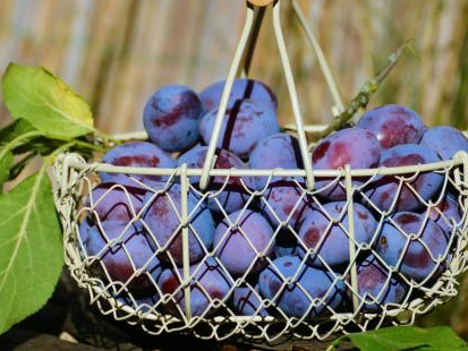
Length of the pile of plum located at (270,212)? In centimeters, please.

About 18.3cm.

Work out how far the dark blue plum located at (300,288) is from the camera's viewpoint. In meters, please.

The camera is 0.639m from the dark blue plum located at (300,288).

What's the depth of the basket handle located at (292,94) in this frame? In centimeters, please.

The depth is 64.1cm.

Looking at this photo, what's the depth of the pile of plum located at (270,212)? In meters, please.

Looks like 0.643m.

